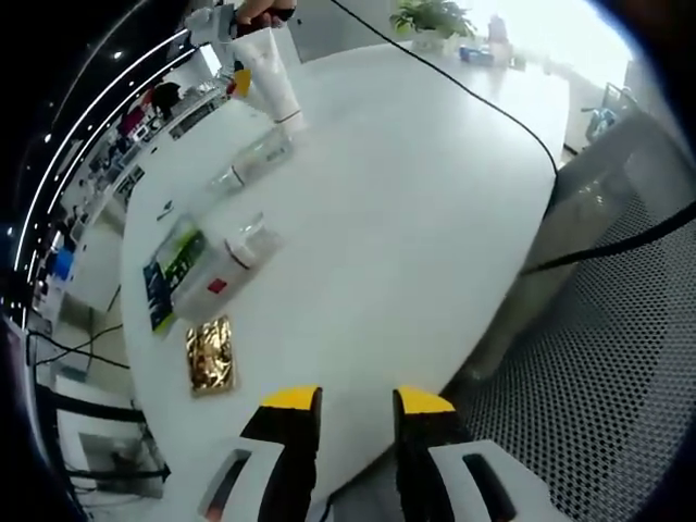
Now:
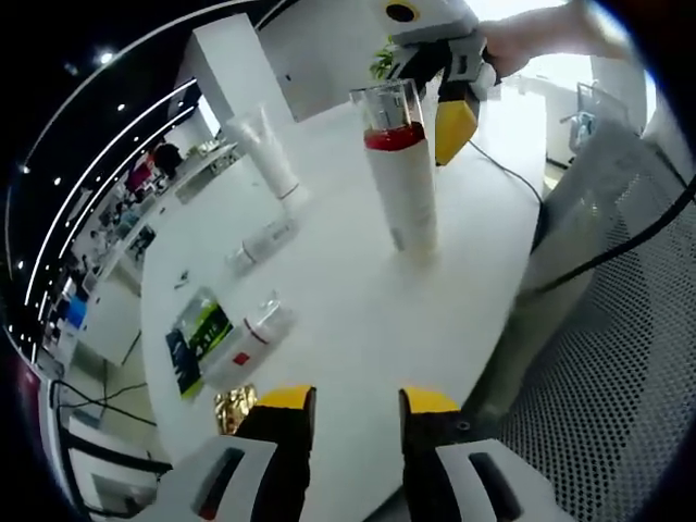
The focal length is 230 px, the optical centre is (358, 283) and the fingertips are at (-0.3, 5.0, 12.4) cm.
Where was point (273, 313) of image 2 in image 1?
[256, 234]
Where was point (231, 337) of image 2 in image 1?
[207, 262]
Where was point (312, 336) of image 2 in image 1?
[296, 261]
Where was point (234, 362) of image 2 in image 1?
[209, 290]
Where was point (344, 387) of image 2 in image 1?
[328, 325]
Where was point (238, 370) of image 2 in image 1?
[213, 299]
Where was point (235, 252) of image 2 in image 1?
[222, 175]
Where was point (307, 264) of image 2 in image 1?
[300, 186]
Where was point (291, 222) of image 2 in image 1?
[288, 144]
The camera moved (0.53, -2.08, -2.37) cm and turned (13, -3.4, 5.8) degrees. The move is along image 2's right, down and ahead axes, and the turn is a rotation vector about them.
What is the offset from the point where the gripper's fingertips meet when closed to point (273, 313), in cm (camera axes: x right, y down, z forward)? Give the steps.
In image 1: (256, 234)
Lens distortion: too large to triangulate
Depth ≈ 20.8 cm
Right of the camera ≈ -8.1 cm
Down from the camera ≈ 2.9 cm
From the fingertips = (right, down, depth) - fingertips = (-8.1, 2.9, 20.8) - (-0.3, 5.0, 12.4) = (-7.8, -2.1, 8.4) cm
Would the fingertips close on that exact spot? no
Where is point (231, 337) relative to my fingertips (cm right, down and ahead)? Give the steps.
In image 1: (207, 262)
Lens distortion: too large to triangulate
Depth ≈ 19.5 cm
Right of the camera ≈ -12.4 cm
Down from the camera ≈ 5.3 cm
From the fingertips = (right, down, depth) - fingertips = (-12.4, 5.3, 19.5) - (-0.3, 5.0, 12.4) = (-12.1, 0.3, 7.1) cm
Would the fingertips close on that exact spot? no
